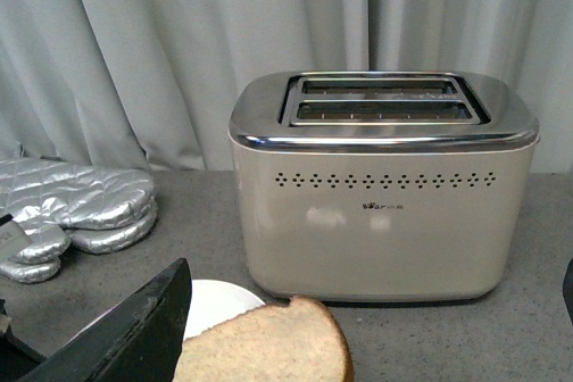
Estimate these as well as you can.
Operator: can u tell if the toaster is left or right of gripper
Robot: Right.
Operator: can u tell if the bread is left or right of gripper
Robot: Left.
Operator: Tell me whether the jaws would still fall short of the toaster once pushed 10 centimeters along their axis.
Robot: Yep.
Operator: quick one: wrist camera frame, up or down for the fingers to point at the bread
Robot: Down.
